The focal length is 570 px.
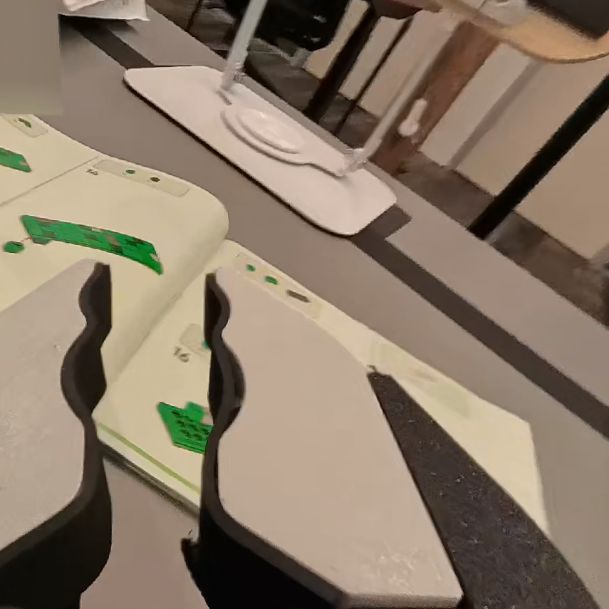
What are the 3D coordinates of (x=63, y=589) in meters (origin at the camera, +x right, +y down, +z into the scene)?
(-0.030, 0.036, 0.066)

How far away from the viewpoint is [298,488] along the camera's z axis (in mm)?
76

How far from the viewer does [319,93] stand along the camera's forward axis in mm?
2042

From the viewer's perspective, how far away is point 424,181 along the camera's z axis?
3339 millimetres

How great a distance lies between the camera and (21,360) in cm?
8.6

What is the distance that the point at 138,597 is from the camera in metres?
0.16

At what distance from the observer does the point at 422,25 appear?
143.66 inches

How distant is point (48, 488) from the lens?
0.07 m

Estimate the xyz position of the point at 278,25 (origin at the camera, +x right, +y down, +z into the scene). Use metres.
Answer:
(-0.127, -1.091, 2.312)

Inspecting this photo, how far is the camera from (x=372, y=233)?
469mm

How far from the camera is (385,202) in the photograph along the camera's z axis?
531mm

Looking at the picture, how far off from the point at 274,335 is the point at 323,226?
325mm

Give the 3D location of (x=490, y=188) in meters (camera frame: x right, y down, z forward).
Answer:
(1.028, -0.689, 3.829)
